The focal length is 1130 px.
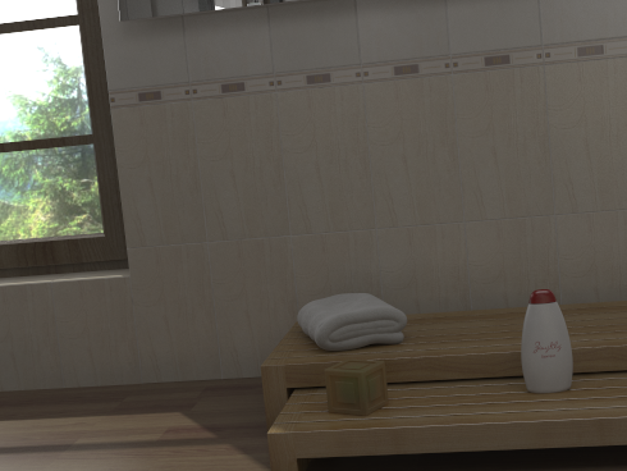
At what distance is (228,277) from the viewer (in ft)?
13.3

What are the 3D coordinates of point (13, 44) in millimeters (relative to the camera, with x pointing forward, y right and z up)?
(4247, -1130, 720)

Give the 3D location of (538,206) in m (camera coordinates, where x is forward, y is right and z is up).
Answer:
(3.84, 0.76, 0.10)

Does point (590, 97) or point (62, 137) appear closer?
point (590, 97)

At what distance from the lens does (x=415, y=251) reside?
3.93 metres

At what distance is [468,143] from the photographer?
3.85 meters

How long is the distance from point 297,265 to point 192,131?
601 mm

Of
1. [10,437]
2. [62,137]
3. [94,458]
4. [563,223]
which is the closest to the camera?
[94,458]

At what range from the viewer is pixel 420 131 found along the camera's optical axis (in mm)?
3871

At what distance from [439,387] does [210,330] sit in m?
1.16

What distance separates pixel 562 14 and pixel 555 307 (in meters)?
1.20

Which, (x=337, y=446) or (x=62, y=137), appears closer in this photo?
(x=337, y=446)

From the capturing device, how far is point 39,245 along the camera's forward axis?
4.31 m

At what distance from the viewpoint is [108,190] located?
424cm

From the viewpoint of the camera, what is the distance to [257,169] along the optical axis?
156 inches

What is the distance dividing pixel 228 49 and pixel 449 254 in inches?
41.1

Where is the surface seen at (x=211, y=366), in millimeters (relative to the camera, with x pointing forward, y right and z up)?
(4101, -368, -474)

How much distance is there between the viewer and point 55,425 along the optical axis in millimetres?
3689

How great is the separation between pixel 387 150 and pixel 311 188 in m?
0.30

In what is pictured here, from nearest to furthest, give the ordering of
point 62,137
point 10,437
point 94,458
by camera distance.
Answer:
point 94,458, point 10,437, point 62,137

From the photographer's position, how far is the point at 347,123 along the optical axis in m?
3.91

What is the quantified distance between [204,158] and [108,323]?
71 centimetres
